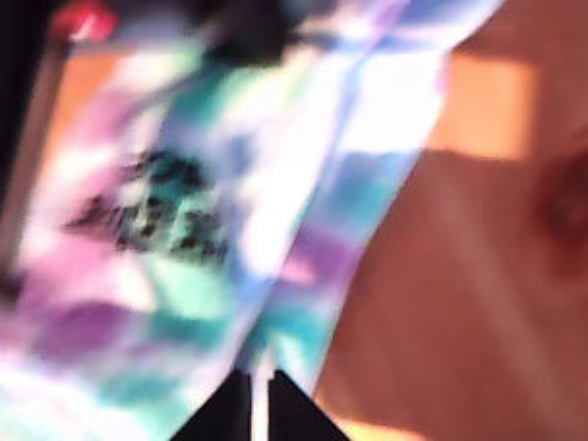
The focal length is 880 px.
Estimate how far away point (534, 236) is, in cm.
20.2
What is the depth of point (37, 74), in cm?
13.4
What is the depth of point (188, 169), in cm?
21.1
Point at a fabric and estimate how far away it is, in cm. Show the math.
Pixel: (207, 207)
Opposite edges: (116, 75), (361, 252)
Apparent size = sqrt((361 - 116)**2 + (252 - 75)**2) = 302 px
True size ~ 7.7 cm
Distance = focal length * true size / apparent size = 880 * 7.7 / 302 = 22.4 cm
